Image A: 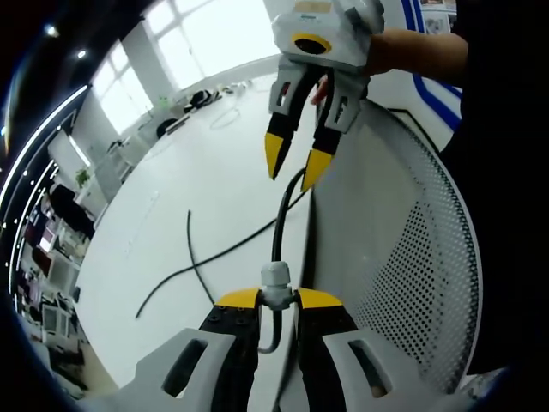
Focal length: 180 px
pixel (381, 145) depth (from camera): 17.0 centimetres
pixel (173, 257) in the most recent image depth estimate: 38.9 centimetres
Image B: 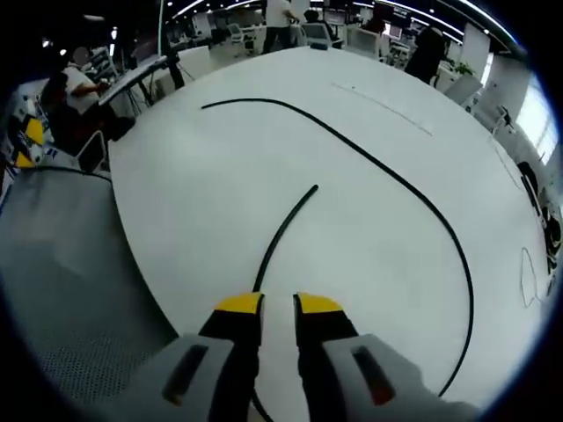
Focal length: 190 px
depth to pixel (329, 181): 23.5 centimetres
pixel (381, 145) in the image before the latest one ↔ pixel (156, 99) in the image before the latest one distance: 326.1 centimetres
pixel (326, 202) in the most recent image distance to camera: 22.0 centimetres
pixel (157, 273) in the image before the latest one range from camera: 37.3 centimetres
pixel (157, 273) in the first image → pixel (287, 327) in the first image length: 35.2 centimetres
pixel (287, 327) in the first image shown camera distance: 24.5 centimetres
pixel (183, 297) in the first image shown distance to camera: 31.9 centimetres
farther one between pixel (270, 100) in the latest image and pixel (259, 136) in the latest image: Pixel (270, 100) in the latest image
